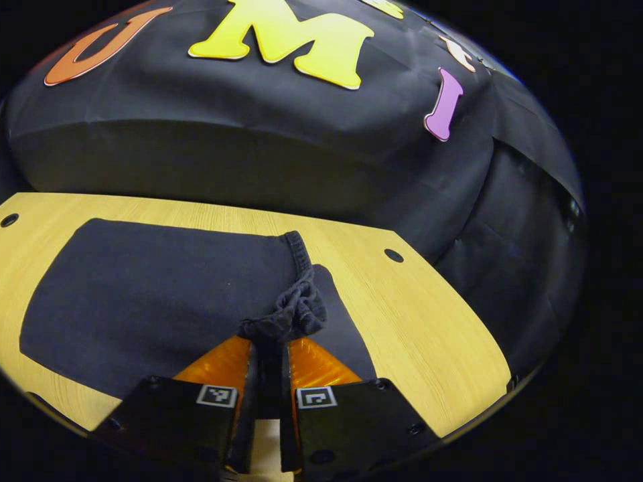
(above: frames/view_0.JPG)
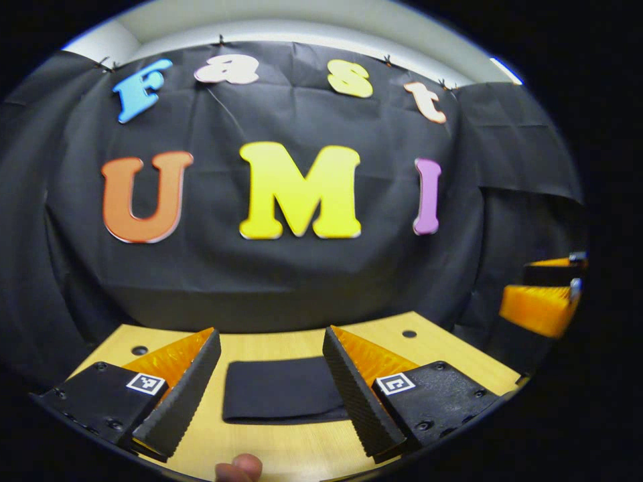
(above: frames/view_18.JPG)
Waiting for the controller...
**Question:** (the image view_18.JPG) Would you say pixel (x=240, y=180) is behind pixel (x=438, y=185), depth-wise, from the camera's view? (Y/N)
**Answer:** N

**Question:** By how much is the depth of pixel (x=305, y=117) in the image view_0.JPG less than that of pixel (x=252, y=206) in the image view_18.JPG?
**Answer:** 16.0 centimeters

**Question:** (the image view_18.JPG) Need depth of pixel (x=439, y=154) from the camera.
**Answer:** 67.5 centimeters

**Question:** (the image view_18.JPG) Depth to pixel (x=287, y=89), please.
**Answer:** 50.0 centimeters

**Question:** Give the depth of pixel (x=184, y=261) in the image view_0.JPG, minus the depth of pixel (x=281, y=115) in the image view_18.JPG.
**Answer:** -31.3 centimeters

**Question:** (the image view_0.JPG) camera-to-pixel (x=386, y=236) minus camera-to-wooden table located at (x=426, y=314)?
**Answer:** 21.5 centimeters

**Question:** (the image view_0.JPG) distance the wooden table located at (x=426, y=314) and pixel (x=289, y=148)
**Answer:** 40.9 centimeters

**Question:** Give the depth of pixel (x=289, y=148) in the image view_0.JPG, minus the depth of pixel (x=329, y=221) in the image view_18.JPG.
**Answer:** -20.1 centimeters

